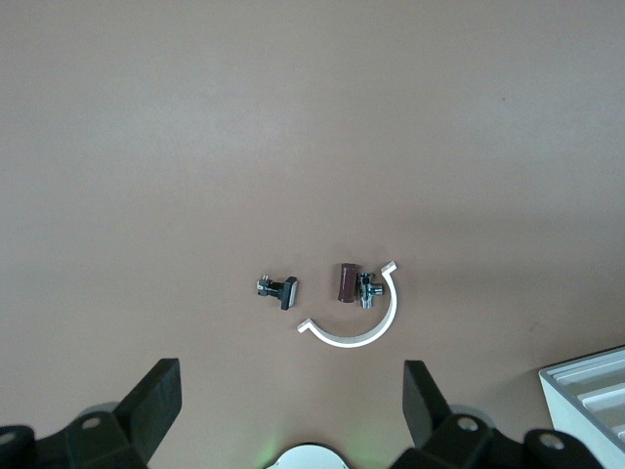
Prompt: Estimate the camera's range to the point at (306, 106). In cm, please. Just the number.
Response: 59.2

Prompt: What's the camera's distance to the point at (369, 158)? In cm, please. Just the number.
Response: 60.3

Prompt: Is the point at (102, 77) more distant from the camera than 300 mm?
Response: yes

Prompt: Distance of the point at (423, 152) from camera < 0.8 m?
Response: yes

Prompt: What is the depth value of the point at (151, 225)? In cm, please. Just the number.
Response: 64.1

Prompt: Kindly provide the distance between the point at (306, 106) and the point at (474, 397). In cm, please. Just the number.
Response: 58.2

